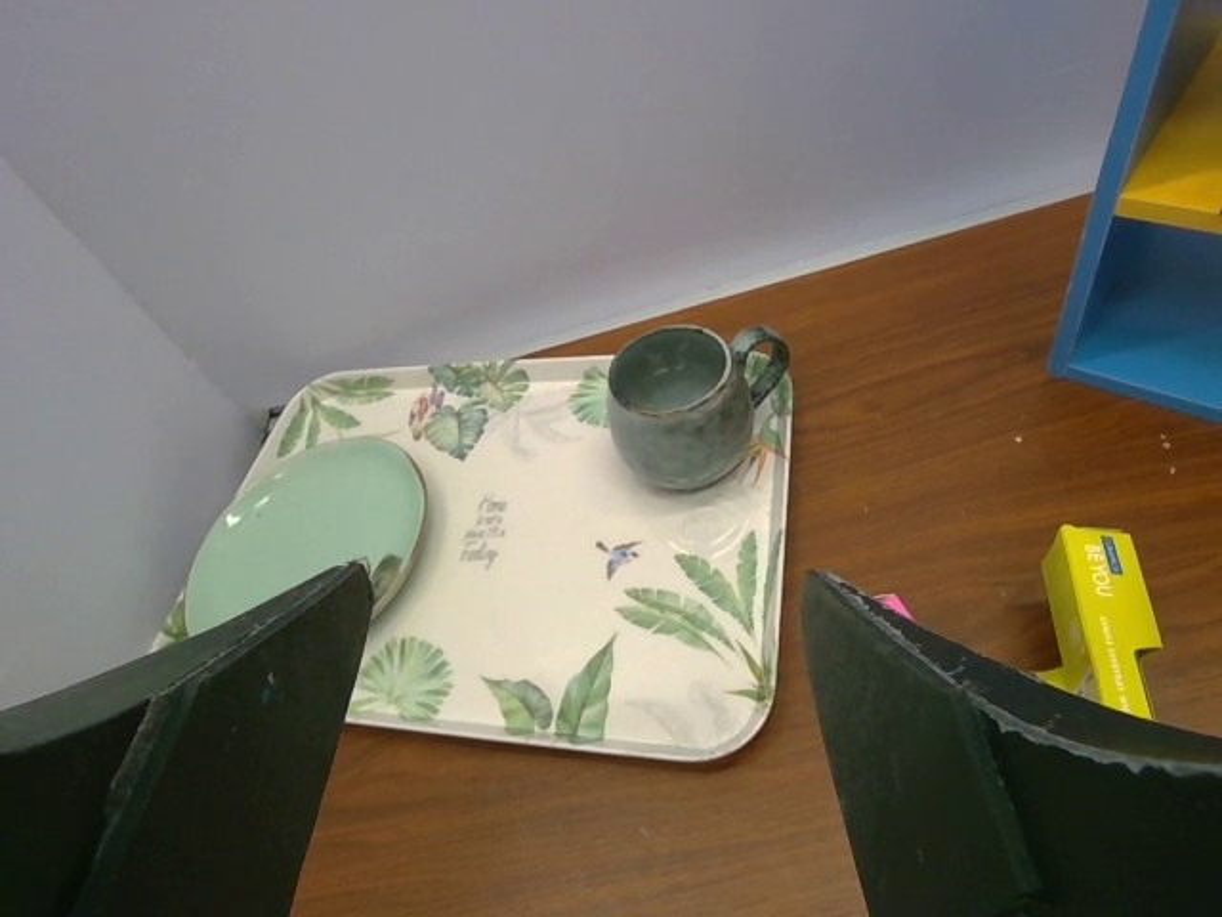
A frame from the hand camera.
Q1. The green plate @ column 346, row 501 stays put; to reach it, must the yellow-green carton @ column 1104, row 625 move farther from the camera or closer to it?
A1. Farther

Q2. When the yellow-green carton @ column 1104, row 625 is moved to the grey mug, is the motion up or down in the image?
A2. Up

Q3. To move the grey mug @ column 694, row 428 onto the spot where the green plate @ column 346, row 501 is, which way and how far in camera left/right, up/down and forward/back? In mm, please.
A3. Left: 258 mm, down: 50 mm, forward: 122 mm

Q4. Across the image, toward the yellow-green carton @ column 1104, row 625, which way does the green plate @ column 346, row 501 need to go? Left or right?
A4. Right

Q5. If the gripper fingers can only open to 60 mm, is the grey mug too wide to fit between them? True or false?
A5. True

